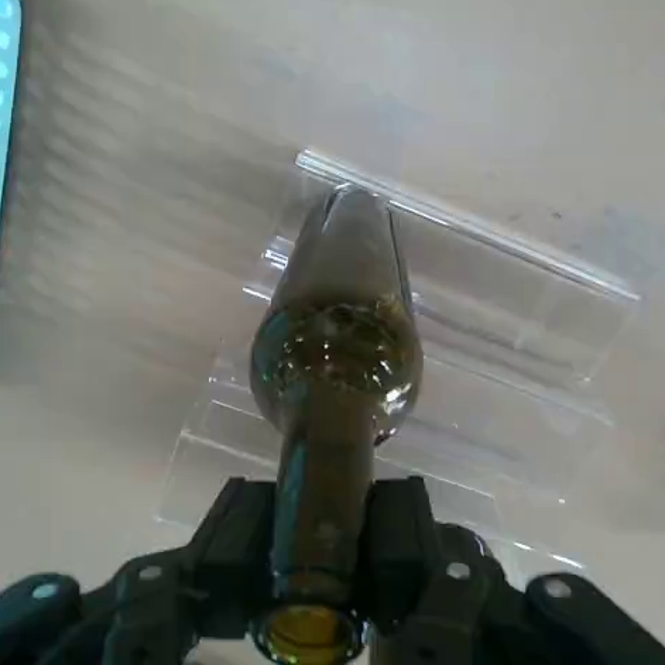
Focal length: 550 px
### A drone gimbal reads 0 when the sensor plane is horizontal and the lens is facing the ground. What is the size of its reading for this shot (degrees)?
22°

